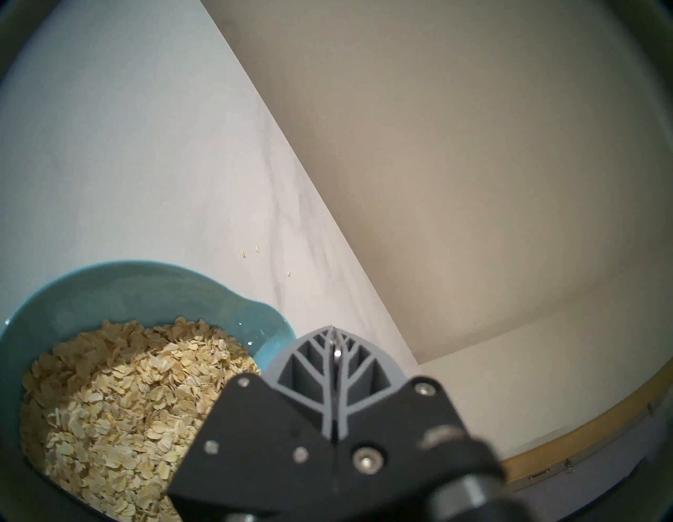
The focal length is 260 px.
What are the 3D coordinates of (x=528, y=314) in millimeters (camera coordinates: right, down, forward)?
(968, 271, 1171)

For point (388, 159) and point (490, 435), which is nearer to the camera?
point (388, 159)

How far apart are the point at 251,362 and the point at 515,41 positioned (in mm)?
1095

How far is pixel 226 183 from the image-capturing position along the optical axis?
12.90 inches

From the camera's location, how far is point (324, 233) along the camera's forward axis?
2.108ft

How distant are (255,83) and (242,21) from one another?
19.8 cm

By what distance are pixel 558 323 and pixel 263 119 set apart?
151.7 centimetres

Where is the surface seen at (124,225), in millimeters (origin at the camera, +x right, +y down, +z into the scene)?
(-155, -25, 169)

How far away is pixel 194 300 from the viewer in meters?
0.16

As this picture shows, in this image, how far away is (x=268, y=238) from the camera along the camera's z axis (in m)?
0.37

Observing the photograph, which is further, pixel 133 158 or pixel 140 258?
pixel 133 158

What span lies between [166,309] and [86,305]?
0.169 feet

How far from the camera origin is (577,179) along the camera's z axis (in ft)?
2.72

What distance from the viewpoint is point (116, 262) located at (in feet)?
0.35

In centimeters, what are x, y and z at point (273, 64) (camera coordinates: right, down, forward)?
(-19.1, -60.5, 72.0)

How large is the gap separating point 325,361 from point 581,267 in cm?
149.1

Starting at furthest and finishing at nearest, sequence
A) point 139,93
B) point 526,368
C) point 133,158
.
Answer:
point 526,368, point 139,93, point 133,158

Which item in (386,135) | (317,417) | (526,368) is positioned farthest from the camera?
(526,368)

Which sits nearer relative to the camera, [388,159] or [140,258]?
[140,258]

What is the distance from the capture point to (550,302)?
112.9 cm

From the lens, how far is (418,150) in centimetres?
83.5

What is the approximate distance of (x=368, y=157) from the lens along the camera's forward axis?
854 mm

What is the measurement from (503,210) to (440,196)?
0.26 m
